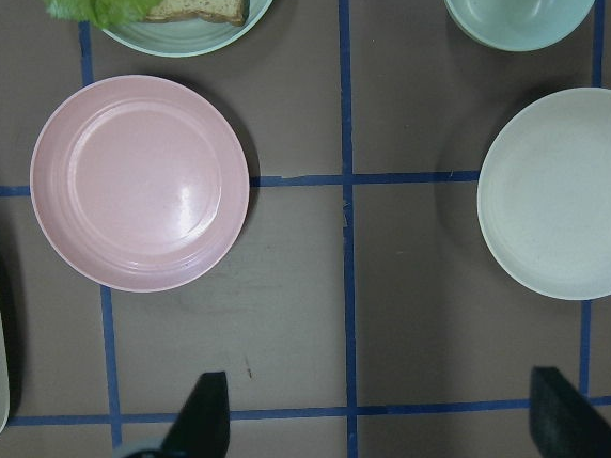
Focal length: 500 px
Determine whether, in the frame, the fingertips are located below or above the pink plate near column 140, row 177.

below

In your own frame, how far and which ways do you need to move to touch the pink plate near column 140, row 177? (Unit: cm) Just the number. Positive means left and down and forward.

[20.4, -4.6, 32.1]

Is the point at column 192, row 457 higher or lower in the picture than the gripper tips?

lower

